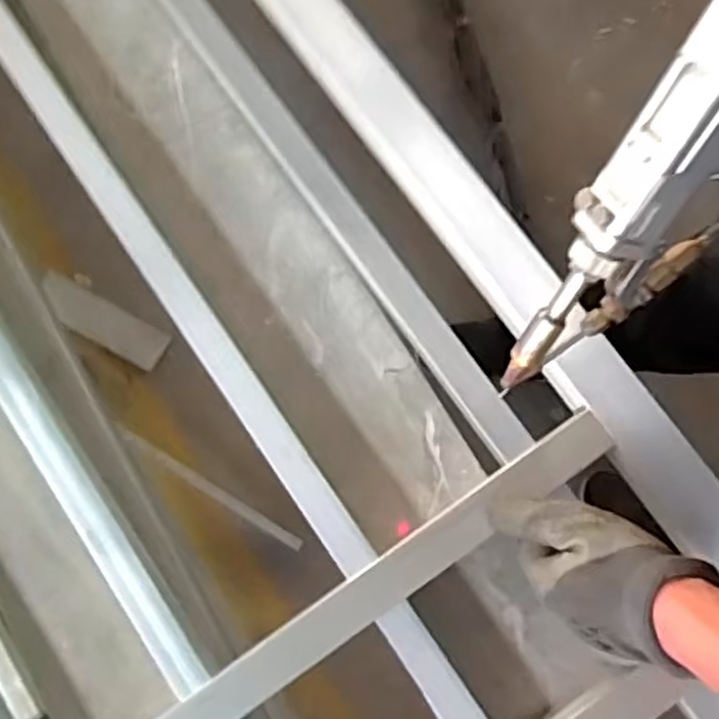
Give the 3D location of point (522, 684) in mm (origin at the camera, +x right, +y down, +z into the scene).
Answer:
(118, 235, 528)

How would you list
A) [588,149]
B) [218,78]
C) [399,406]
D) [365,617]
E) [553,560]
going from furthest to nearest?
[588,149]
[218,78]
[399,406]
[365,617]
[553,560]

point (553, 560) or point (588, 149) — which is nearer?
point (553, 560)

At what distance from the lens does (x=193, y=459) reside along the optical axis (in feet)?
4.061

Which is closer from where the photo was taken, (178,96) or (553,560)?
(553,560)

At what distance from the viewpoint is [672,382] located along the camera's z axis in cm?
64.1

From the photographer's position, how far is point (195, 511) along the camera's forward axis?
1.189 m

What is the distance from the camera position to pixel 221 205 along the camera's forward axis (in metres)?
0.586

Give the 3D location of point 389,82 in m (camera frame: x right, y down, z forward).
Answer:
(0.023, -0.213, 0.561)

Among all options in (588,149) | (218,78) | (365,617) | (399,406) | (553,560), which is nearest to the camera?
(553,560)

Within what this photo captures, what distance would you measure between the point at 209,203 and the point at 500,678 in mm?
424

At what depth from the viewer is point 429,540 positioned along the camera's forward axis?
497 millimetres

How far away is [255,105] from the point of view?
0.586 metres

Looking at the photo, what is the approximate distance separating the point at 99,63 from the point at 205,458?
76.1cm

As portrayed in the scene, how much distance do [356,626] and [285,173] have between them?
34.6 cm

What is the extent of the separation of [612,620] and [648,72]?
1199mm

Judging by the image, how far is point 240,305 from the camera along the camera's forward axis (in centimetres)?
55.9

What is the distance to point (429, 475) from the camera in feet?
1.778

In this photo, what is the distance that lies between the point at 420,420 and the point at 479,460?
5.2 cm

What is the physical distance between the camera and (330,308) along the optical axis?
1.828ft

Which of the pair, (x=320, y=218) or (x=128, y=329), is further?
(x=128, y=329)

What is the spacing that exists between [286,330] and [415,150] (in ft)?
0.554

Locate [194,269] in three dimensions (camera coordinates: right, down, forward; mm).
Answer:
(-127, -70, 563)
